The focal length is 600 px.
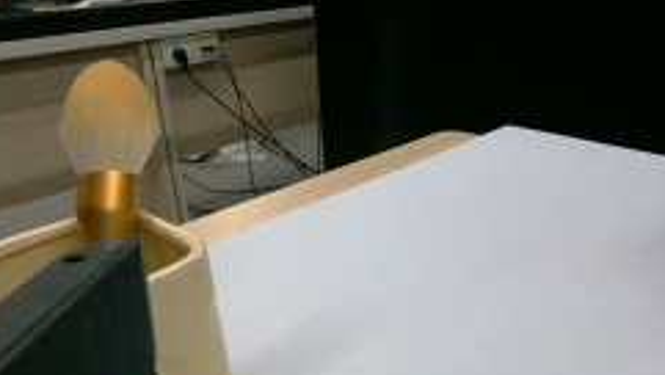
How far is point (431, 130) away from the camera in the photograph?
5.155 feet

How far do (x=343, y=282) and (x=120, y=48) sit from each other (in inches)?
53.38

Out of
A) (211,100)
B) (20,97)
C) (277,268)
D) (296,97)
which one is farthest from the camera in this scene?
(296,97)

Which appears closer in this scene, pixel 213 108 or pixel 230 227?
pixel 230 227

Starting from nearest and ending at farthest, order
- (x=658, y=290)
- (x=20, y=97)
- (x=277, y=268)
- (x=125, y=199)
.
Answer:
(x=125, y=199) → (x=658, y=290) → (x=277, y=268) → (x=20, y=97)

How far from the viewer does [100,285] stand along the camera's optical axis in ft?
0.255

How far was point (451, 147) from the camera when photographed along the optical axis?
750 millimetres

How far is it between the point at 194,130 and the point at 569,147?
51.03 inches

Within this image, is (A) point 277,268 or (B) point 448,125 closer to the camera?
(A) point 277,268

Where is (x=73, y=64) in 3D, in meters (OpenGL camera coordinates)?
(-0.634, 0.301, -1.523)

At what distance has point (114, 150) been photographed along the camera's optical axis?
25.6 centimetres

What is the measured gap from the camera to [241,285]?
0.422 meters

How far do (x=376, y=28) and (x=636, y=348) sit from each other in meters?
1.313

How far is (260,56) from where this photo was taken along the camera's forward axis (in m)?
1.834

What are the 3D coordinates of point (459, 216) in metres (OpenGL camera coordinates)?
(0.109, -0.025, -0.505)

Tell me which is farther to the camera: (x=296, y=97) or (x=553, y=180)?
(x=296, y=97)

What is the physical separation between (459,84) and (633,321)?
1.162 m

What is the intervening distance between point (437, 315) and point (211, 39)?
1475 mm

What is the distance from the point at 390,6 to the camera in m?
1.489

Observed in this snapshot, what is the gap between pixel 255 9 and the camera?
1.321 meters

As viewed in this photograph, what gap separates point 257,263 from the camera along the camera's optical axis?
450mm

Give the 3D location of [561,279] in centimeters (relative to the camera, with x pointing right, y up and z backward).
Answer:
(15.7, -6.3, -39.8)

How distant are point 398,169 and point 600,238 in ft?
0.746
